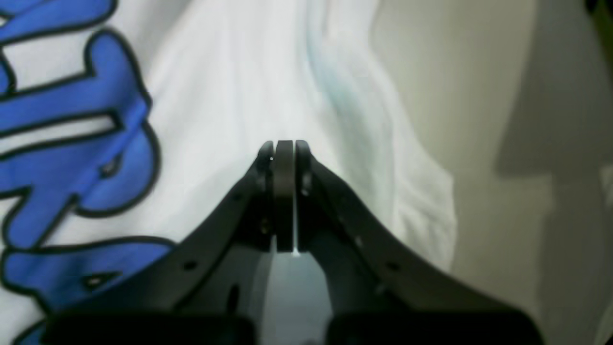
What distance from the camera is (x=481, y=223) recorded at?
0.163m

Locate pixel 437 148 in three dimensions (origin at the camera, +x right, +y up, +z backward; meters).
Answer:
(0.078, 0.014, -0.156)

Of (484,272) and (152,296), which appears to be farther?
(484,272)

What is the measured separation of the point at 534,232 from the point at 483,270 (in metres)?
0.047

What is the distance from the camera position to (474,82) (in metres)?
0.166

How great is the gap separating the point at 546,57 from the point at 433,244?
0.519 ft

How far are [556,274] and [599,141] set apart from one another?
0.351ft

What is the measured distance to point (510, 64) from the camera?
174mm

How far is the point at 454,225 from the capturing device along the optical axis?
15.8 centimetres

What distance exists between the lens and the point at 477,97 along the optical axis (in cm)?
16.5

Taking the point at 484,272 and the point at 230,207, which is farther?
the point at 484,272

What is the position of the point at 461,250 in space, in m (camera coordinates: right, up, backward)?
(0.094, -0.047, -0.159)

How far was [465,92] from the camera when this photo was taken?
163 mm

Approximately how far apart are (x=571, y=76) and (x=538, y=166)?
76mm

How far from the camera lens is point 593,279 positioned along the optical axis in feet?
0.606

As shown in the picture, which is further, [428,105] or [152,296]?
[428,105]

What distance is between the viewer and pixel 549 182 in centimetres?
17.7
